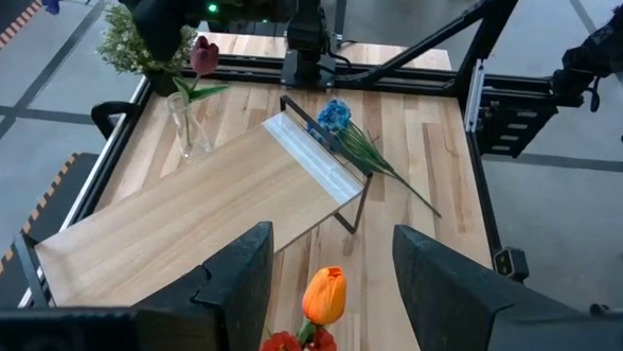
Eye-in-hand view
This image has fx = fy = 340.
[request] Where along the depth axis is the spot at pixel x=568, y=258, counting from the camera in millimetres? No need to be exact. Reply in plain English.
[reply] Estimated at 1474mm.
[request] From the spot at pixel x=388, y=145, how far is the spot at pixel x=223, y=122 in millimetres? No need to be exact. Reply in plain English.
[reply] Approximately 363mm.
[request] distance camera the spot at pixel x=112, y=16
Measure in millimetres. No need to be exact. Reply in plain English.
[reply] It's about 638mm away.
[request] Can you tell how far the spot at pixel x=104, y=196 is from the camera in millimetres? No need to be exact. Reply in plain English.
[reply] About 640mm.
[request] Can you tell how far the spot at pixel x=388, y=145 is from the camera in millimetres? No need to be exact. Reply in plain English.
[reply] Maybe 731mm.
